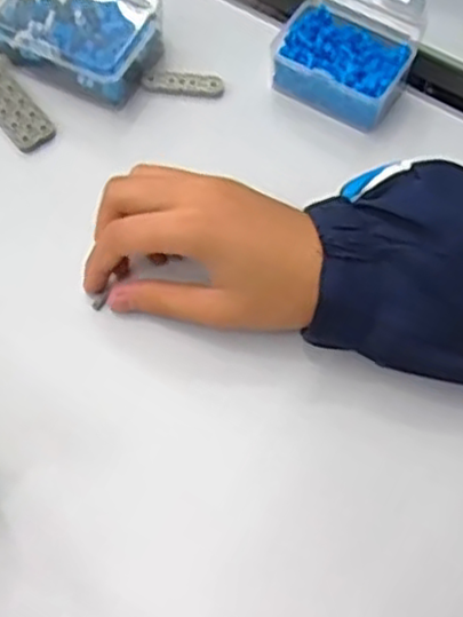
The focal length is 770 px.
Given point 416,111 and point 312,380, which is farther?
point 416,111

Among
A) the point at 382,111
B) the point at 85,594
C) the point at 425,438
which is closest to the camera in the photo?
the point at 85,594

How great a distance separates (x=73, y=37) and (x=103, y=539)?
0.974 ft

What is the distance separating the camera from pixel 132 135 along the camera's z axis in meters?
0.470

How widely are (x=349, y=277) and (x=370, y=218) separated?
0.033 meters

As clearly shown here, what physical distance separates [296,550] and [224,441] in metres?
0.064

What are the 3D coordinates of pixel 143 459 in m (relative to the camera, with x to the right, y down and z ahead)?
(-0.044, 0.076, 0.379)

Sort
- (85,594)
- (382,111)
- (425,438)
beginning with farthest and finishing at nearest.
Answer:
(382,111), (425,438), (85,594)

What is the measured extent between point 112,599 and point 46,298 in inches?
6.56

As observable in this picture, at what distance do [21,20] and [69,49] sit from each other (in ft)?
0.111

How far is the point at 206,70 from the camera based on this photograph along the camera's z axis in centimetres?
49.5

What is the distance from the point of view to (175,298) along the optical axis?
39.5 centimetres

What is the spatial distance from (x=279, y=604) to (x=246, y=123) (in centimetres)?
27.7

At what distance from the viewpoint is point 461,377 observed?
38.0cm

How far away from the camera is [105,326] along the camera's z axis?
41.1 centimetres

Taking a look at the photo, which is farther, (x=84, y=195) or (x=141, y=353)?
(x=84, y=195)

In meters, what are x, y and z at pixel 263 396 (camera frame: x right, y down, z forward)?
(0.016, 0.045, 0.393)

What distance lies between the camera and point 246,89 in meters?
0.488

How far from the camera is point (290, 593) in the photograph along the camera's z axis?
354mm

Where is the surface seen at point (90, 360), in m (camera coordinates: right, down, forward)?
(-0.074, 0.027, 0.404)

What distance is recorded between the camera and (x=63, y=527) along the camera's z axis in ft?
1.186

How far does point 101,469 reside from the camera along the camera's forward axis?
377 mm

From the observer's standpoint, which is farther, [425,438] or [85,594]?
[425,438]
